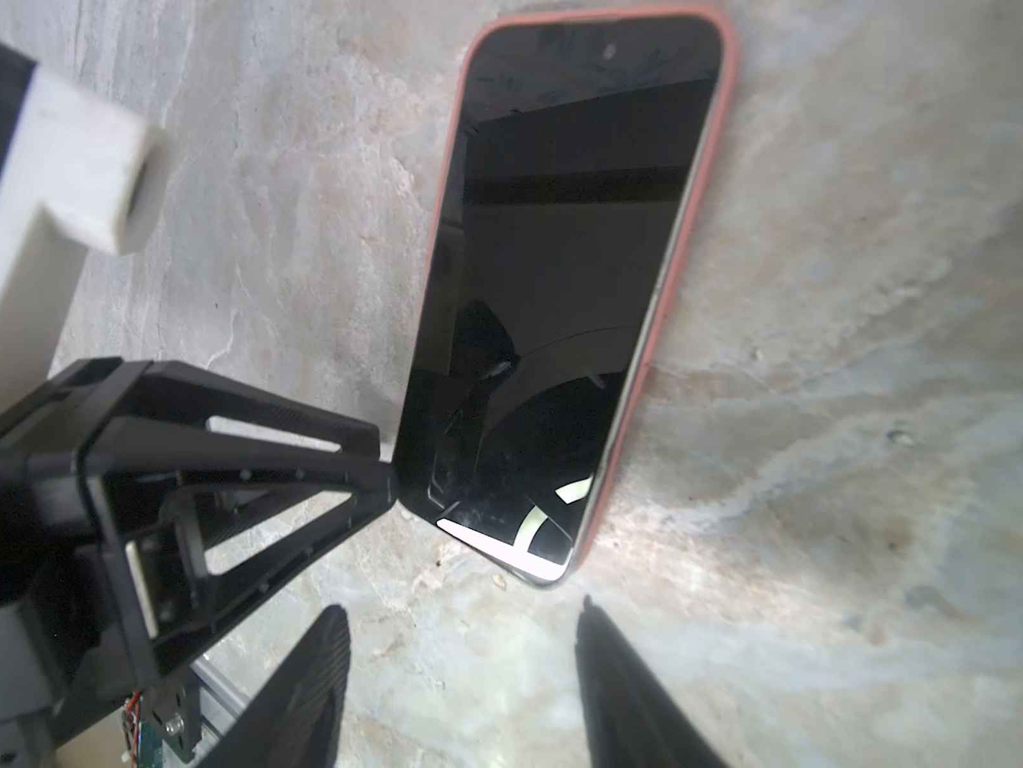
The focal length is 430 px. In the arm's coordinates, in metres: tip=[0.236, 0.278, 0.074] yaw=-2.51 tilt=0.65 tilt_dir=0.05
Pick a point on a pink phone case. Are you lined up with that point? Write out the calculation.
Pink phone case: pixel (722, 107)
Going straight down, the gripper lands at: (548, 529)
Gap right in the image ~ 0.043 m
Gap up in the image ~ 0.111 m
Image right, in the arm's axes = (cos(yaw), sin(yaw)) = (cos(-2.51), sin(-2.51)) = (-0.807, -0.590)
Image up, in the arm's axes = (-sin(yaw), cos(yaw)) = (0.590, -0.807)
Move = gap right * image right + gap up * image up = 0.043 * (-0.807, -0.590) + 0.111 * (0.590, -0.807) = (0.031, -0.115) m
Target = tip + move = (0.236, 0.278) + (0.031, -0.115) = (0.267, 0.163) m
Length of the move = sqrt(0.031**2 + (-0.115)**2) = 0.119 m
Lined up (within 0.02 m)? 0.119 >= 0.02, so no
